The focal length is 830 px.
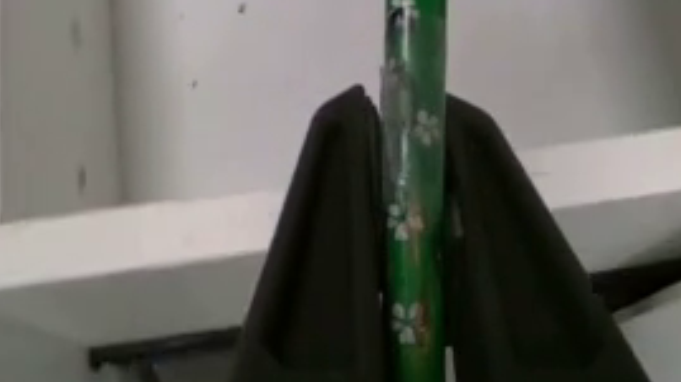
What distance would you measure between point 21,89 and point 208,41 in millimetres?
139

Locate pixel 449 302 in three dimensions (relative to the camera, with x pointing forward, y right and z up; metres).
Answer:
(0.100, 0.013, -0.013)

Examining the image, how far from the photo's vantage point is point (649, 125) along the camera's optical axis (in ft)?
1.18

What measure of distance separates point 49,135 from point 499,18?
208 mm

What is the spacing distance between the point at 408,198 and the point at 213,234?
125 mm

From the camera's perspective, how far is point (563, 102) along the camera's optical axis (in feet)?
1.20

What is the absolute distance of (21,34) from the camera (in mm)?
264

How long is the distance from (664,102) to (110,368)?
0.905 ft

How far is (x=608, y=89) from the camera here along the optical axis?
365 mm

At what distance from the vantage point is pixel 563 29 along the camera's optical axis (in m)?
0.37

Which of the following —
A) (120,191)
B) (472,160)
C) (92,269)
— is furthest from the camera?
(120,191)

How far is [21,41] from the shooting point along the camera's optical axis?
0.863 feet

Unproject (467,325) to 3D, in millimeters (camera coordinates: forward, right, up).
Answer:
(93, 14, -15)

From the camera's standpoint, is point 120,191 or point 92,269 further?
point 120,191

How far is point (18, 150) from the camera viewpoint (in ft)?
0.81

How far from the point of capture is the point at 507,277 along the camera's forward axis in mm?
94

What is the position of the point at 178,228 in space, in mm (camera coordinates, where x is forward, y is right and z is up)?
(220, -44, -10)

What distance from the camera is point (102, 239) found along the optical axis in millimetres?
221

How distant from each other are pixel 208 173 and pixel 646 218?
0.20 m

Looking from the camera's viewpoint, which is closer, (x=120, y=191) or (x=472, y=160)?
(x=472, y=160)

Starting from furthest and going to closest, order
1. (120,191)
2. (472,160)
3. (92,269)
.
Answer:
(120,191) > (92,269) > (472,160)

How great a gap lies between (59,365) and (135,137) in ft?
0.35

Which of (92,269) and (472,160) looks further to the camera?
(92,269)
